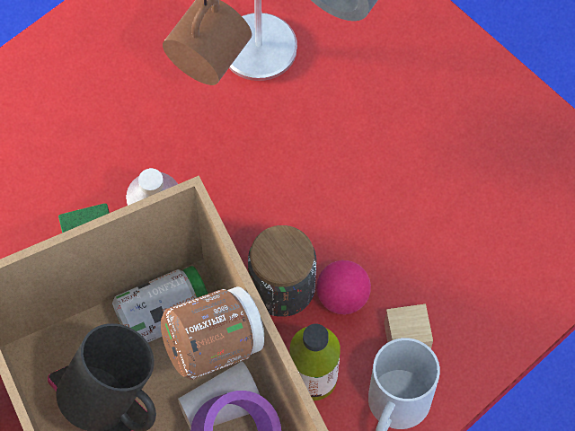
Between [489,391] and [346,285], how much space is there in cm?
22.5

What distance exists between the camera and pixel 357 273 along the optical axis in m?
1.853

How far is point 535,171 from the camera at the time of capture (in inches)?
78.25

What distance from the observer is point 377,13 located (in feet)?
6.870

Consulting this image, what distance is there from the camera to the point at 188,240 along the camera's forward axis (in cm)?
185.5

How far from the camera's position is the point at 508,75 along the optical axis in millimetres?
2051

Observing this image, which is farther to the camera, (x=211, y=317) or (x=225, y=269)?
(x=225, y=269)

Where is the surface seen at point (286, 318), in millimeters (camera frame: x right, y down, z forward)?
(-2, 133, 1897)

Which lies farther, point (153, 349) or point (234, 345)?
point (153, 349)

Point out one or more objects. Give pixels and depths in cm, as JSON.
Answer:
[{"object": "jar", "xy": [283, 269], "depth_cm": 180.5}]

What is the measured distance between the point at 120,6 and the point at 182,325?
0.641 m

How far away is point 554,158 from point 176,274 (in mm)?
545

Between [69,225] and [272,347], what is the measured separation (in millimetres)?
381

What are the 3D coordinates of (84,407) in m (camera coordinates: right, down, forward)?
(-0.236, 0.222, 1.702)

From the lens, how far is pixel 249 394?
174.1 centimetres

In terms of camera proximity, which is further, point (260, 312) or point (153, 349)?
point (153, 349)

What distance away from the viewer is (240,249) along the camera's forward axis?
193.8 centimetres

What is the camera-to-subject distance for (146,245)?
181.3cm
